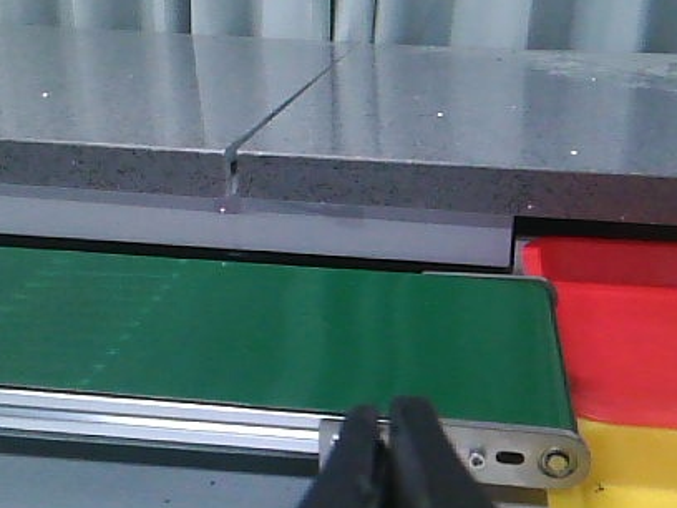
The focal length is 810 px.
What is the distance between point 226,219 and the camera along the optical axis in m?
0.667

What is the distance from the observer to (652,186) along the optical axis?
1.908ft

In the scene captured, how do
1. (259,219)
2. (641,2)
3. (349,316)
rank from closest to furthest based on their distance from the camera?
(349,316)
(259,219)
(641,2)

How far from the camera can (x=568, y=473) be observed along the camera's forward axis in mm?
339

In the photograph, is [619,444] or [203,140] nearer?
[619,444]

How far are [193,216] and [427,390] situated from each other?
354mm

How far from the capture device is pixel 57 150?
655 millimetres

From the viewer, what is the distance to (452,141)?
66.9 centimetres

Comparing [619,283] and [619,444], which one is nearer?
[619,444]

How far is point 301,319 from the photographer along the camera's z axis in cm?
43.3

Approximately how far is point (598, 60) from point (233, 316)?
2.665 ft

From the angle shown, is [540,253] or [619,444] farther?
[540,253]

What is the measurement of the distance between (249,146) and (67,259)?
0.189m

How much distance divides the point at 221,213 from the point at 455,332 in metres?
0.300

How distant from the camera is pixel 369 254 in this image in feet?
2.174

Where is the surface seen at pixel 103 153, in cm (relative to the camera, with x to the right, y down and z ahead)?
(-18.3, -7.8, 64.9)

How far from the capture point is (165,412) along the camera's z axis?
1.190 ft

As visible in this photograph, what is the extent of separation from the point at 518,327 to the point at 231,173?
298 mm

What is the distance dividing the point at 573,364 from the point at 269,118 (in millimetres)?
362

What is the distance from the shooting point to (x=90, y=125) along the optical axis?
0.704 m

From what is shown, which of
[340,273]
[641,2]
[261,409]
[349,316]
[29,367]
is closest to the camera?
[261,409]

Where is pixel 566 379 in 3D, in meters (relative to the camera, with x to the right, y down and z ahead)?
(0.107, 0.059, 0.379)

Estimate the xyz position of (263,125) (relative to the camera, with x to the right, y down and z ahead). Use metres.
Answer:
(-0.066, -0.113, 0.719)
